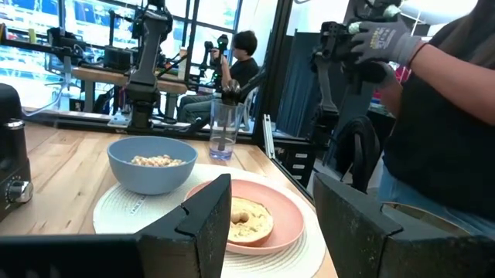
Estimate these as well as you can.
> Before grasping the blue bowl @ column 150, row 181, does the gripper need to go left?
Yes.
> how far is the blue bowl @ column 150, row 181 in front of gripper along the direction its pointing
Say it as you would aloud.
Twenty-five centimetres.
